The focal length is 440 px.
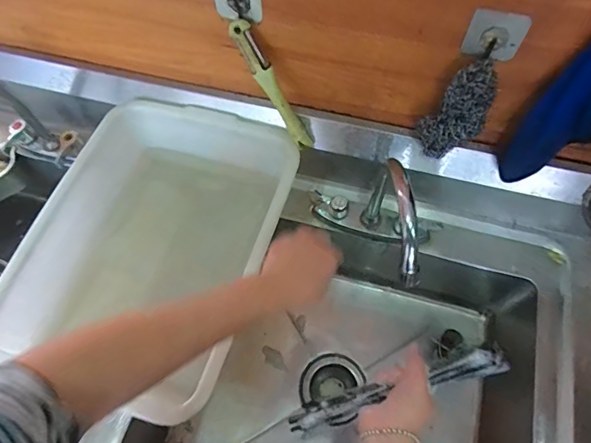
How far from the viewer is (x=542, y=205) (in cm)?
67.5

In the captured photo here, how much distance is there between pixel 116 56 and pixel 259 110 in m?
0.24

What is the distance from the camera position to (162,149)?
0.67 m

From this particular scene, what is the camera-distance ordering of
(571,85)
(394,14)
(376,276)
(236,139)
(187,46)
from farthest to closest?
(376,276) > (236,139) > (187,46) > (394,14) > (571,85)

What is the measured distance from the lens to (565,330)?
0.59 meters

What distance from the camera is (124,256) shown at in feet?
2.11

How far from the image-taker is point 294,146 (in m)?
0.61

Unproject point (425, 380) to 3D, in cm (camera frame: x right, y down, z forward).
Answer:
(14.4, 17.7, 48.6)

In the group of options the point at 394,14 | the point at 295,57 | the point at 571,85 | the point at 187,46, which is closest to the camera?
the point at 571,85

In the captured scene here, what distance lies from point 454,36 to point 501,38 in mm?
59

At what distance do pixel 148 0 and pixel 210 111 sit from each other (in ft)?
0.54

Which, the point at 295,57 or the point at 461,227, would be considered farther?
the point at 461,227

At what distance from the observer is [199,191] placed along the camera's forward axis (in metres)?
0.69

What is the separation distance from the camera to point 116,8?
2.018 ft

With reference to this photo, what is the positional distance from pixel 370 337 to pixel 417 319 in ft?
0.30

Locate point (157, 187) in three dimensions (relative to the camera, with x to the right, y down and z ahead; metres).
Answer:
(-0.209, -0.051, 0.666)

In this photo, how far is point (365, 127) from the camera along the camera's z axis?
2.047 ft

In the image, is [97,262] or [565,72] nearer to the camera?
[565,72]

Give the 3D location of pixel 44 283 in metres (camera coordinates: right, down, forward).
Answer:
(-0.330, 0.081, 0.577)

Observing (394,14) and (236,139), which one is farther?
(236,139)

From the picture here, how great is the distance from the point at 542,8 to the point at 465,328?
1.759ft

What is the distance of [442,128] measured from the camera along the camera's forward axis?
540 mm

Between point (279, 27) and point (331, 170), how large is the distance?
264 mm
